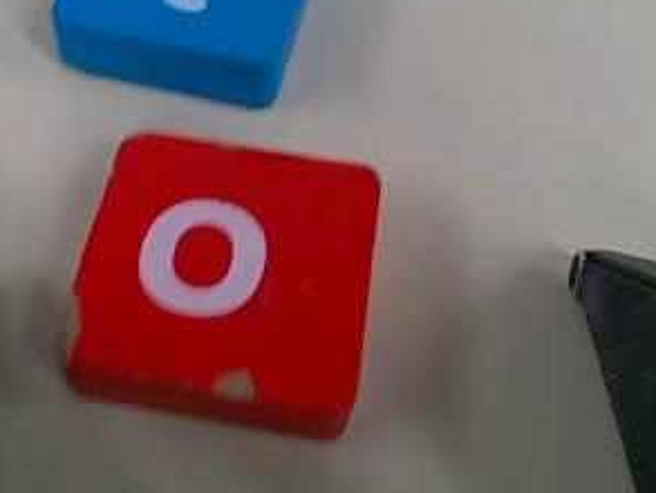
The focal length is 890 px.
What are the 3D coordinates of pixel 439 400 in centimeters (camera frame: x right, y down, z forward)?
(1.3, 1.8, 10.7)

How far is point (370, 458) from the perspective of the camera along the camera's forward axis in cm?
10.3

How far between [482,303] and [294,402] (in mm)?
32

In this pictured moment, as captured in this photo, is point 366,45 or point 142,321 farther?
point 366,45

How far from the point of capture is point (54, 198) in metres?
0.115

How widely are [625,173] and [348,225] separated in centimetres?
4.4

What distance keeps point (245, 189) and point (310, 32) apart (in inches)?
1.51

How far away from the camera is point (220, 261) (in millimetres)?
101

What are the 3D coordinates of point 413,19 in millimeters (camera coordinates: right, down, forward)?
(13, -35, 137)

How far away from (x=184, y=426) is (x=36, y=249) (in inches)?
1.21

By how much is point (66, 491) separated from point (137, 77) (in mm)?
58

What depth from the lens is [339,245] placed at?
0.104 m

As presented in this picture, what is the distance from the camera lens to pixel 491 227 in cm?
12.0

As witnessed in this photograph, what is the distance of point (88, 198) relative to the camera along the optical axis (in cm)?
11.6

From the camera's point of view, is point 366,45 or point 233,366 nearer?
point 233,366

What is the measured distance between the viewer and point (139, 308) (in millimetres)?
97

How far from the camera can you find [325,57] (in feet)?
0.434

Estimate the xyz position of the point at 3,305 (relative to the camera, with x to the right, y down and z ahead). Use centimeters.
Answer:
(-4.1, 0.7, 10.7)

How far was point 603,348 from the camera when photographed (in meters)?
0.101
